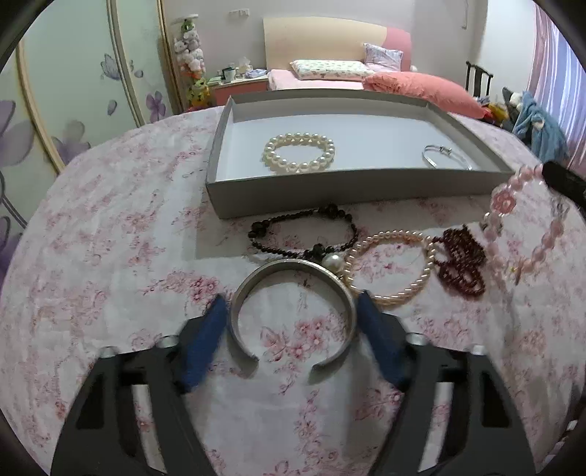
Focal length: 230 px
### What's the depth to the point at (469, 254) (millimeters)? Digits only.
133

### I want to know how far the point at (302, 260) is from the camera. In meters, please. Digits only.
0.13

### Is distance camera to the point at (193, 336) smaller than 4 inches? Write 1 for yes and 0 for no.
1

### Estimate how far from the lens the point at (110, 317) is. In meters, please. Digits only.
0.11

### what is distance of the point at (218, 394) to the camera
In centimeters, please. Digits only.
9

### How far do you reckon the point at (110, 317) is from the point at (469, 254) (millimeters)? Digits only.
265

